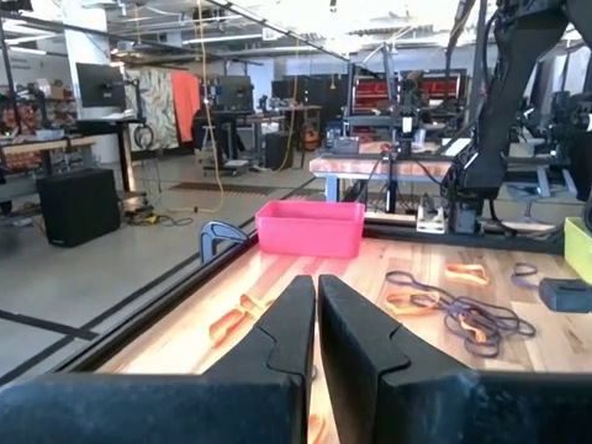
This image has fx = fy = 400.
1. Tell me the distance from the viewpoint to the spot at <238, 123>. Use a full sentence.
Relative to the camera, the spot at <238, 123> sits at a depth of 540 centimeters.
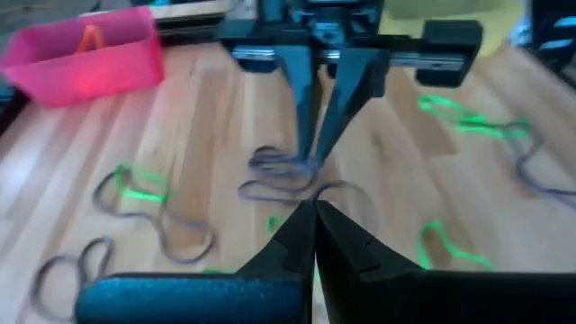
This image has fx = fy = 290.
2. Tell me the distance from the viewpoint to the spot at <167, 58>. Use a full sentence.
Relative to the camera, the spot at <167, 58> sits at a depth of 47 centimeters.
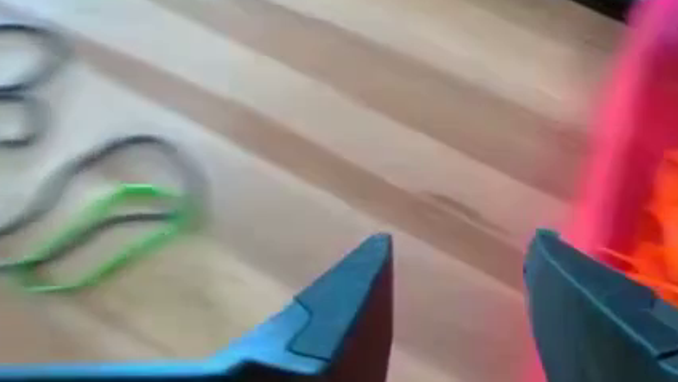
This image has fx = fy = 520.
3. Tell me the distance from the viewpoint to the spot at <287, 250>. Use a full sentence.
Relative to the camera, the spot at <287, 250> sits at a depth of 23 centimeters.
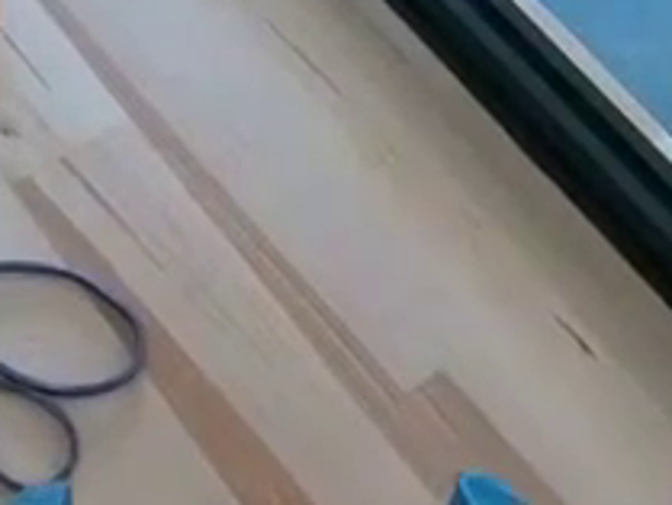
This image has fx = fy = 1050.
4. Tell me the distance from the viewpoint to the spot at <641, 24>. Use a full sentence.
Relative to the camera, the spot at <641, 24> sits at a depth of 154 centimeters.
